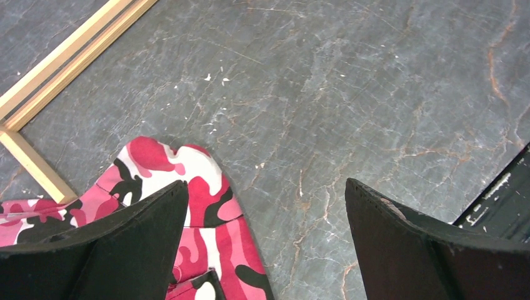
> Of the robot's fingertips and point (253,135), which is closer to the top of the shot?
point (253,135)
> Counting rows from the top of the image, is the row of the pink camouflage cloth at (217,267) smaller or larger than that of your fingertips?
larger
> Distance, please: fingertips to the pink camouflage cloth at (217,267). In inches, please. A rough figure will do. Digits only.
8
